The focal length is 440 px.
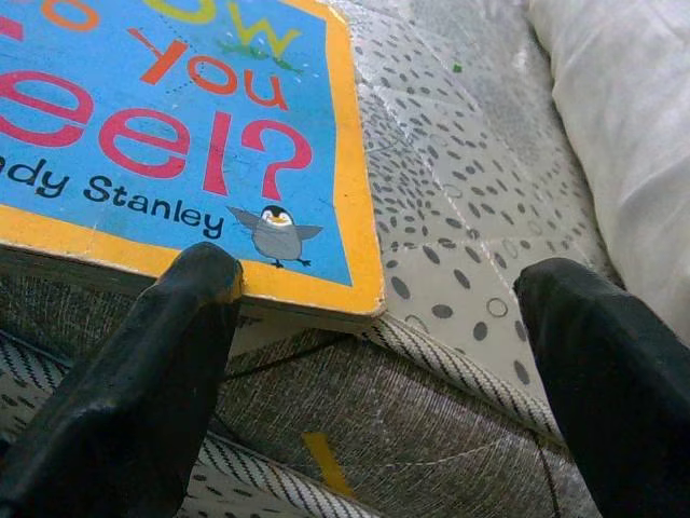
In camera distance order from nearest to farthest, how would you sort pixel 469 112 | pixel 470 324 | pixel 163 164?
pixel 163 164
pixel 470 324
pixel 469 112

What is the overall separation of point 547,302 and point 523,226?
0.440ft

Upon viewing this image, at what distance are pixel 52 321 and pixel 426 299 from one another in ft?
0.36

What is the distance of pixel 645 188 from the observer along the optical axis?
206mm

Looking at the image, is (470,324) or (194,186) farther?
(470,324)

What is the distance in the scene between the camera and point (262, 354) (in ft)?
0.40

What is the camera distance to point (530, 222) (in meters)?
0.22

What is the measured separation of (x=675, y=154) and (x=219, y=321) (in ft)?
0.70

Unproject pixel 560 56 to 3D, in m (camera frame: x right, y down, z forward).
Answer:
(0.202, -0.189, 0.413)

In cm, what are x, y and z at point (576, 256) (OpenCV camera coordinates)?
(11.5, 0.0, 22.0)

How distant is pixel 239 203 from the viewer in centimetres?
12.1

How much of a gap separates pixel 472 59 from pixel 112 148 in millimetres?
311

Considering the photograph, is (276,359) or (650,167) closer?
(276,359)

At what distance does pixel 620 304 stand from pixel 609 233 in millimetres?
193

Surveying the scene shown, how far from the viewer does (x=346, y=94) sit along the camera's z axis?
7.35 inches

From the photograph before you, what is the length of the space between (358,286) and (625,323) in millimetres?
68

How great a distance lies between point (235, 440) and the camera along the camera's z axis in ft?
0.46

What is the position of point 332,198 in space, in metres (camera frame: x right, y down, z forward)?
(-0.005, -0.018, 0.140)

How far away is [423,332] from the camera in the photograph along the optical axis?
13.5 centimetres

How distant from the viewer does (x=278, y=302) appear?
108mm

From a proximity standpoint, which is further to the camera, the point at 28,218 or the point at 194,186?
the point at 194,186

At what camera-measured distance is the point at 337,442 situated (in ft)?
0.44

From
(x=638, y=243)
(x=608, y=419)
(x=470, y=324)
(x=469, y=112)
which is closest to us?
(x=608, y=419)
